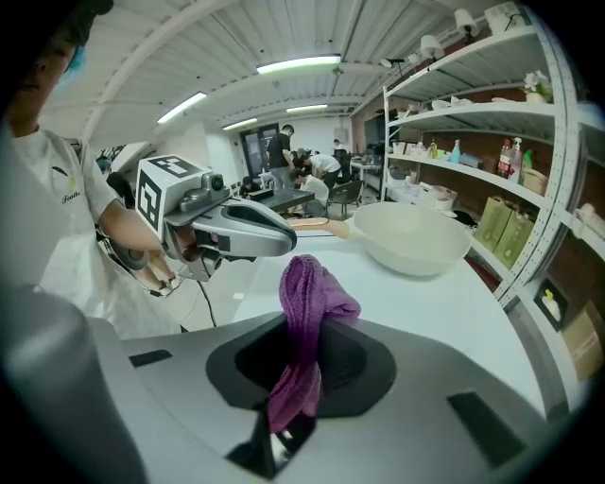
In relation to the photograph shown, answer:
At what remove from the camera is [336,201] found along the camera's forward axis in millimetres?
2017

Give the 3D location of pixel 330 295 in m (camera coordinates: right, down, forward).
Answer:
(0.020, 0.039, 0.100)

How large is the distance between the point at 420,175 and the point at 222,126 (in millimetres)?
5968

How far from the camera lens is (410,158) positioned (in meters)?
1.174

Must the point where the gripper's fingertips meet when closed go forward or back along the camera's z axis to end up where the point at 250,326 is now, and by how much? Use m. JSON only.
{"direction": "back", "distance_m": 0.037}

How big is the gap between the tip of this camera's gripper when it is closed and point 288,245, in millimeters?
64

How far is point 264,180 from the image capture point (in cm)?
343.1

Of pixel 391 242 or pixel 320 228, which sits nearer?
pixel 320 228

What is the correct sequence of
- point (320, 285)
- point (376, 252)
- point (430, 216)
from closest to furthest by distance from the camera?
point (320, 285) < point (376, 252) < point (430, 216)

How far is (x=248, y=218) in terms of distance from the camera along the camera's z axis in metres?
0.173

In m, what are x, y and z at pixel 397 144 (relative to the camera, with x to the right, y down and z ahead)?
(1.153, -1.213, 1.369)

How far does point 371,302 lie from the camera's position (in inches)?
10.13

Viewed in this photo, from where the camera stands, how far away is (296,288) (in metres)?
0.100

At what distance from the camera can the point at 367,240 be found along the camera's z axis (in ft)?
0.947

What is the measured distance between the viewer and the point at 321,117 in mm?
4262

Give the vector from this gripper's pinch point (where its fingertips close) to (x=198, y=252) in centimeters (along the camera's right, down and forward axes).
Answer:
(-12.0, -4.1, 4.4)

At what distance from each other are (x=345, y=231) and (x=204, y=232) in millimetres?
271

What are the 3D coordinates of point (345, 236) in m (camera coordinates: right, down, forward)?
(0.096, -0.013, 0.320)

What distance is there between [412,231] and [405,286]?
0.226 meters

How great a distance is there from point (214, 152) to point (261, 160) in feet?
5.908

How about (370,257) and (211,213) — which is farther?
(370,257)

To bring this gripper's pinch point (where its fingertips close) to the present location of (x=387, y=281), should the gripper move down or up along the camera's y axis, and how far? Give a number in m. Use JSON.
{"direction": "down", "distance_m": 0.034}

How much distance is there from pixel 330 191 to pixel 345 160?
5.708 ft

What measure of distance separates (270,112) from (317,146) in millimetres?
2060

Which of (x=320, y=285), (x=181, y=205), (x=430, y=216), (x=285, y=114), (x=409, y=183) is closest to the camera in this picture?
(x=320, y=285)

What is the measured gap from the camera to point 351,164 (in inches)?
131.55

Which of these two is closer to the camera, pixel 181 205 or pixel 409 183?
pixel 181 205
